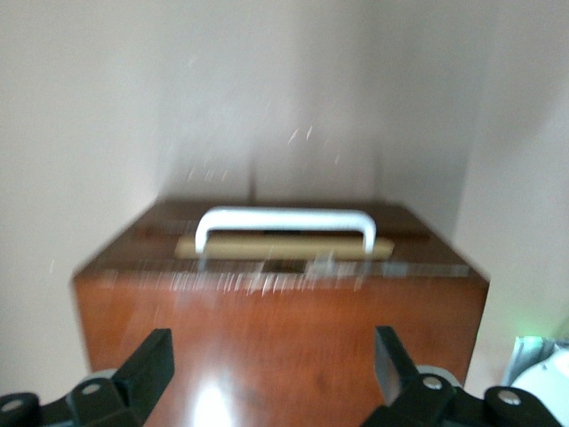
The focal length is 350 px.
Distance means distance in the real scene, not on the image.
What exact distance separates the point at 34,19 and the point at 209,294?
0.39 m

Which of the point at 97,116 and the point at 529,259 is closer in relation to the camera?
the point at 97,116

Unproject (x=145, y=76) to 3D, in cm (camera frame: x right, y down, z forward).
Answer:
(-17.2, -17.0, 41.5)

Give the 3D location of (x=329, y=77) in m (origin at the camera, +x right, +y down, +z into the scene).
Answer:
(0.052, -0.171, 0.422)

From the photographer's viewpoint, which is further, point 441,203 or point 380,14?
point 441,203

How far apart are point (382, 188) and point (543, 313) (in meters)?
0.35

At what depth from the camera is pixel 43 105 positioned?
1.385 feet

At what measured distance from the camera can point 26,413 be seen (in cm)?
9.6

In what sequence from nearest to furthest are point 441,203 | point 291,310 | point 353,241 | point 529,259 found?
1. point 291,310
2. point 353,241
3. point 441,203
4. point 529,259

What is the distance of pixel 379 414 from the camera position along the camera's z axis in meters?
0.09

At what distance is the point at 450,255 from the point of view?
32.1 centimetres

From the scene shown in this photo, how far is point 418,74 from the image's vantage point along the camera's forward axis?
42.4 centimetres

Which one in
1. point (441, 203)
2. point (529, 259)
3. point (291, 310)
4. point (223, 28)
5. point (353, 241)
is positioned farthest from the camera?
point (529, 259)

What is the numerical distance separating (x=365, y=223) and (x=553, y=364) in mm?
493

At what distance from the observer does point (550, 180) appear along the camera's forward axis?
0.47 m

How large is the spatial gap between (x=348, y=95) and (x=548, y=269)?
40.3 cm

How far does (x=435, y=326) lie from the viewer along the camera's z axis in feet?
0.97

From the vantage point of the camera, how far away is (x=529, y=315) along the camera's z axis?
0.55 meters

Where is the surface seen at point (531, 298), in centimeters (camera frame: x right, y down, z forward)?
(38.2, 12.7, 53.5)

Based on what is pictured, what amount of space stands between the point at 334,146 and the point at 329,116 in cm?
3.9

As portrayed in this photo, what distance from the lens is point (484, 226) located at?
492 mm

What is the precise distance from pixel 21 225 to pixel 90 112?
193mm
